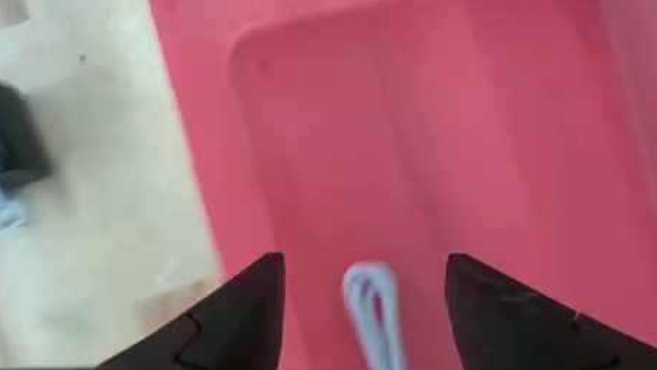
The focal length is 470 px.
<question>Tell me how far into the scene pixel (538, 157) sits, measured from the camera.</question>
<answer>0.205m</answer>
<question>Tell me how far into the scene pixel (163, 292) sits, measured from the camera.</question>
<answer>0.197m</answer>
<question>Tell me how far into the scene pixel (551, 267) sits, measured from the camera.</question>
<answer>0.205m</answer>
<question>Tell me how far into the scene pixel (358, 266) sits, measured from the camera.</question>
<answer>0.184m</answer>
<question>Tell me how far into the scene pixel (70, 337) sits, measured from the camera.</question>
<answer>0.195m</answer>
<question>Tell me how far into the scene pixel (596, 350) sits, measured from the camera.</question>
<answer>0.062m</answer>
